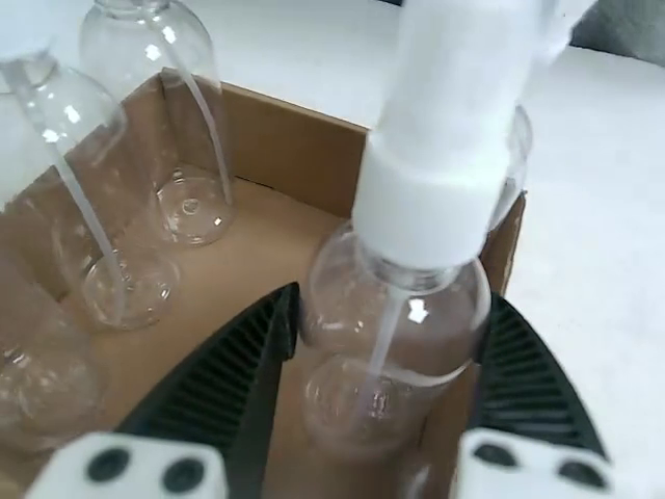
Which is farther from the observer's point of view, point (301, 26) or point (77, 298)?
point (301, 26)

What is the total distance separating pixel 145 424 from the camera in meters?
0.084

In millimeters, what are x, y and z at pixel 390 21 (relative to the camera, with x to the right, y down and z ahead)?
(38, -183, 376)

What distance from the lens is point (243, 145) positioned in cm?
22.8

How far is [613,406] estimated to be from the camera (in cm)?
19.4

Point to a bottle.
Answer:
(400, 355)

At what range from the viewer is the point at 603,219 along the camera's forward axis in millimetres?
260

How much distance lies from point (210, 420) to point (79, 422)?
0.112m

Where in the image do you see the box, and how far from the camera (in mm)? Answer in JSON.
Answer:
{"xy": [286, 140], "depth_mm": 216}

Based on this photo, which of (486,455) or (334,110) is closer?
(486,455)

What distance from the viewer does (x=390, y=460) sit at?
17.4cm

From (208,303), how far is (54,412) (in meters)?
0.068

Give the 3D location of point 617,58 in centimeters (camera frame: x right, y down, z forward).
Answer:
(21.0, -14.6, 35.8)

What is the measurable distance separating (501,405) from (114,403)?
15.1cm

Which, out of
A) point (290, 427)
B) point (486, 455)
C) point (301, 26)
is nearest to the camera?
point (486, 455)

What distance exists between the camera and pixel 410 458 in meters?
0.174

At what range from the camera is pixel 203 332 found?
0.198m

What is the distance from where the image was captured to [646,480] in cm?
17.7

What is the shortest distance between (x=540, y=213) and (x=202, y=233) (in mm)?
180
